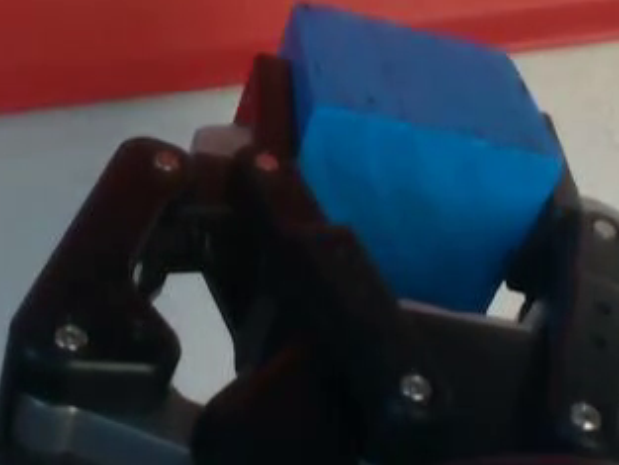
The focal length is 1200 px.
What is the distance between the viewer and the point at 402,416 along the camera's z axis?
0.14 m

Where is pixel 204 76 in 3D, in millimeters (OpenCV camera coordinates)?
(-33, -49, 377)

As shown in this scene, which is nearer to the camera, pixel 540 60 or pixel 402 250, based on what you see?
pixel 402 250

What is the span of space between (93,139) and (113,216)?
213mm

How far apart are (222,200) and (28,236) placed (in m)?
0.22

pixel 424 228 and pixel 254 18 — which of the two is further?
pixel 254 18

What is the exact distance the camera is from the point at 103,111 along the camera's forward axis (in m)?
0.38

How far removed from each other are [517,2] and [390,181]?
7.97 inches

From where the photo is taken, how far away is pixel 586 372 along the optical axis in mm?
149

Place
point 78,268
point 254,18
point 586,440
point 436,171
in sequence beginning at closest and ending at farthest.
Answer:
point 586,440, point 78,268, point 436,171, point 254,18

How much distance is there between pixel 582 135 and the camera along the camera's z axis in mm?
412

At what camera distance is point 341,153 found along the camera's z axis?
0.659 feet

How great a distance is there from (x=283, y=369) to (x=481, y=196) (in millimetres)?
66

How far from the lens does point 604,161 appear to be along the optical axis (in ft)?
1.37

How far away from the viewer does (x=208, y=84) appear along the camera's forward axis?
1.238ft

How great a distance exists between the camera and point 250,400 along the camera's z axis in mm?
146

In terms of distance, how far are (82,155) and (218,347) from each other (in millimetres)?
85

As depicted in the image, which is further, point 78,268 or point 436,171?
point 436,171

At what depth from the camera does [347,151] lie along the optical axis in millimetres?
201

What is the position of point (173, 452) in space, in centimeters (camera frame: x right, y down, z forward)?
(-1.7, 2.8, 15.1)

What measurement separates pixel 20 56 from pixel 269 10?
0.255 feet

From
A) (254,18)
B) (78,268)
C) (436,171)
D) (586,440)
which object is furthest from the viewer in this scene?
(254,18)

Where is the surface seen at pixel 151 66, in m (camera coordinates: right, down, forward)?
(-0.049, -0.052, 0.375)
